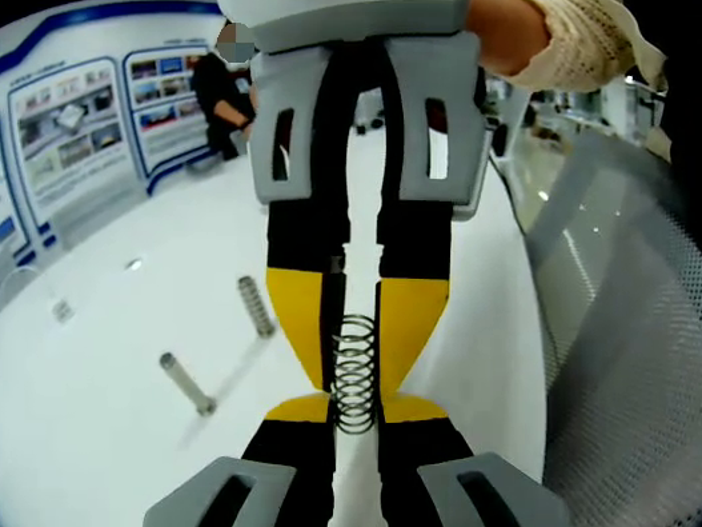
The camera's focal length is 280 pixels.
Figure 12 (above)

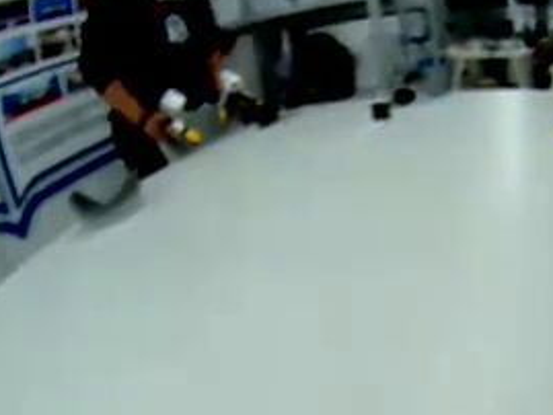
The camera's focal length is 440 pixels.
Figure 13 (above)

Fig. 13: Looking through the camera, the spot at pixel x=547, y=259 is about 35.3 cm away.
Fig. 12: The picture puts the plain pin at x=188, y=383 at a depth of 15.1 cm.
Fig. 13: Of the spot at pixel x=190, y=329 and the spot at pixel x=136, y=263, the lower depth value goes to the spot at pixel x=190, y=329.
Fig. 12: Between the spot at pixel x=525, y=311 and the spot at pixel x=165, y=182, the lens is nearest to the spot at pixel x=525, y=311.
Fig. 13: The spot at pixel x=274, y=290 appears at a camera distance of 43.6 cm.
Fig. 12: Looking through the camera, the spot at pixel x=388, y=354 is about 8.5 cm away.
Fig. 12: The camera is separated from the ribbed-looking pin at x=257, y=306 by 21.7 cm.
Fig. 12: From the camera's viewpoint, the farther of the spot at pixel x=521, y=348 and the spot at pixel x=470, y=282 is the spot at pixel x=470, y=282.
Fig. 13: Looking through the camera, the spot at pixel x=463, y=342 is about 28.7 cm away.
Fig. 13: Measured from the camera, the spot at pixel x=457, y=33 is 511.8 cm away.
